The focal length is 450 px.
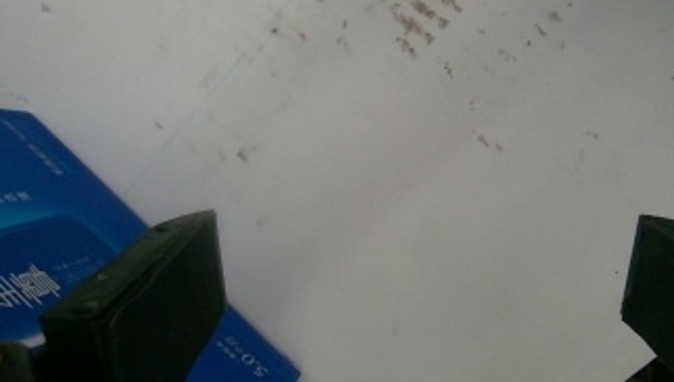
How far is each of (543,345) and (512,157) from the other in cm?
11.4

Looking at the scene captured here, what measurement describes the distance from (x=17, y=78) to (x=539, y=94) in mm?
324

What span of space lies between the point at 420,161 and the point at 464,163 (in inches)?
0.99

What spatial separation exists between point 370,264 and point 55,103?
22.6 cm

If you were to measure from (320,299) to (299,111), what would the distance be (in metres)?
0.12

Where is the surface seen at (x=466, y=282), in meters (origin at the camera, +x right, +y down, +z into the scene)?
(0.077, 0.055, 0.264)

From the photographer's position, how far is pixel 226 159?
0.28 meters

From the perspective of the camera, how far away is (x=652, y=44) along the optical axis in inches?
9.00

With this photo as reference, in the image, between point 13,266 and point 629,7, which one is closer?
point 13,266

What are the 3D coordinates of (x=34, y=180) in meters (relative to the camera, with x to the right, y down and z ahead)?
(-0.164, -0.006, 0.261)

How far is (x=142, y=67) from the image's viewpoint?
29.1 cm

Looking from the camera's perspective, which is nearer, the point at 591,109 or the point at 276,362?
the point at 591,109

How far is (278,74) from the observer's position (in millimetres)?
273

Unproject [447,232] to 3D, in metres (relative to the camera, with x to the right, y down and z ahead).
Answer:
(0.066, 0.025, 0.262)

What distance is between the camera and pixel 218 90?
0.925 ft

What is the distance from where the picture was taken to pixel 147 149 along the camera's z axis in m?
0.30

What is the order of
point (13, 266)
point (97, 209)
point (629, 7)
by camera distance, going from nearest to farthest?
point (13, 266) < point (629, 7) < point (97, 209)

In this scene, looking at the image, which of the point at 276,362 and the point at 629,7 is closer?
the point at 629,7

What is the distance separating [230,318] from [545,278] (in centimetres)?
19.1

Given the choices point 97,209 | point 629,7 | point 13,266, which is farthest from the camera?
point 97,209

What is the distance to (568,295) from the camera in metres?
0.25

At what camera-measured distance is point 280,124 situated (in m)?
0.28

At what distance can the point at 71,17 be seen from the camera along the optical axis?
0.976 ft
